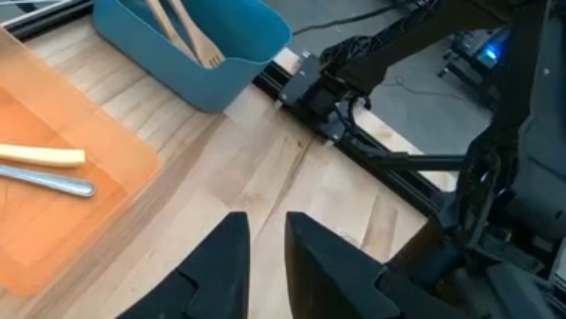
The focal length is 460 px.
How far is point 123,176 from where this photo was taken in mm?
498

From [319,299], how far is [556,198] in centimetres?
31.6

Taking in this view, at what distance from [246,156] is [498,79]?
34.9 centimetres

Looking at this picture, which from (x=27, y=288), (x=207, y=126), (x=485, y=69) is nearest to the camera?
(x=27, y=288)

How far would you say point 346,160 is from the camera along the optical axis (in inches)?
31.45

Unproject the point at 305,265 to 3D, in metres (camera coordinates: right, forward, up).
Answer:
(0.004, 0.089, -0.020)

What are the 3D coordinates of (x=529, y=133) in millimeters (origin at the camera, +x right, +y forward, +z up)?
(175, 353, 19)

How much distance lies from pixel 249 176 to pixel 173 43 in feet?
0.71

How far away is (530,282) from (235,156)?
0.41 meters

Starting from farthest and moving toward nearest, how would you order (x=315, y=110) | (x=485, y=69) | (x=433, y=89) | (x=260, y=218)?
(x=485, y=69) > (x=433, y=89) > (x=315, y=110) > (x=260, y=218)

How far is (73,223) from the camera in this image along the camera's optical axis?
444 mm

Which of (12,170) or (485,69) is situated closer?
(12,170)

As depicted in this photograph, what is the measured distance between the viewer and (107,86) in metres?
0.59

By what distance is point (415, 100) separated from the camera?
3.44m

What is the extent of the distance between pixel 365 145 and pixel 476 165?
0.47 m

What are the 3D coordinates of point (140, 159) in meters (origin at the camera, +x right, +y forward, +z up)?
(-0.153, 0.480, 0.000)

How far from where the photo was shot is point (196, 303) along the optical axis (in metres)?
0.06

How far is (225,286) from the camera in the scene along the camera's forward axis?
0.227ft

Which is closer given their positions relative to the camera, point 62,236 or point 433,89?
point 62,236

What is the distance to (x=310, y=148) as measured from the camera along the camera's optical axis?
0.76m

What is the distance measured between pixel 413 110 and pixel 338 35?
0.75 meters

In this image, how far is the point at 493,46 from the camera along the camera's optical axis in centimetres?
416.7

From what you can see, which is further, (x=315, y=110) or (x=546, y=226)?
(x=315, y=110)
